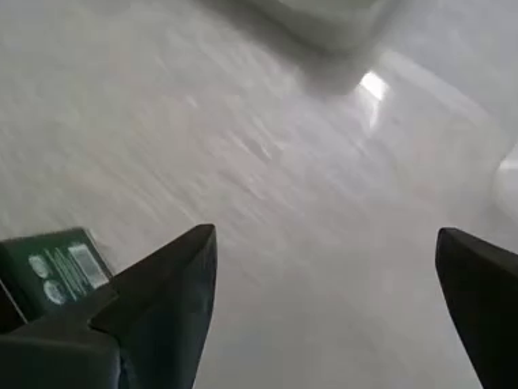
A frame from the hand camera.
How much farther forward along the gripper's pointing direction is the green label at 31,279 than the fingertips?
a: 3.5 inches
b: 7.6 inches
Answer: a: 3.5 inches
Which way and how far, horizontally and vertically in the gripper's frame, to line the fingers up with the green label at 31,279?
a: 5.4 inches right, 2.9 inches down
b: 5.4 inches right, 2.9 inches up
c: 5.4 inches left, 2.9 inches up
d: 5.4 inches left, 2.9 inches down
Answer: d: 5.4 inches left, 2.9 inches down
